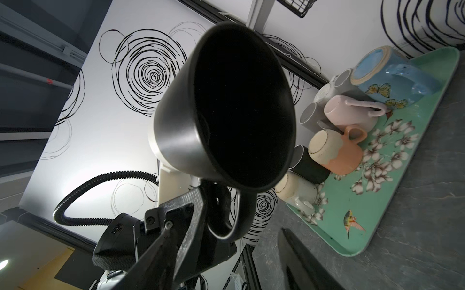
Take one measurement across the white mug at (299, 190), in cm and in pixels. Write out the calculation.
Physical size ≈ 8.3 cm
Edges: (291, 204), (306, 180)
Size in the image = √((306 - 291)² + (204 - 180)²) = 28 px
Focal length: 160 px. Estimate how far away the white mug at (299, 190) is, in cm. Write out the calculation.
Depth = focal length × physical size / size in the image = 160 × 8.3 / 28 = 47.4 cm
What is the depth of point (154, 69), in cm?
66.6
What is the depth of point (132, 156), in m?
0.676
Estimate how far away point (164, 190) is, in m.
0.203
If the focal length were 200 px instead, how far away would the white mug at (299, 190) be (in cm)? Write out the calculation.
Depth = focal length × physical size / size in the image = 200 × 8.3 / 28 = 59.3 cm
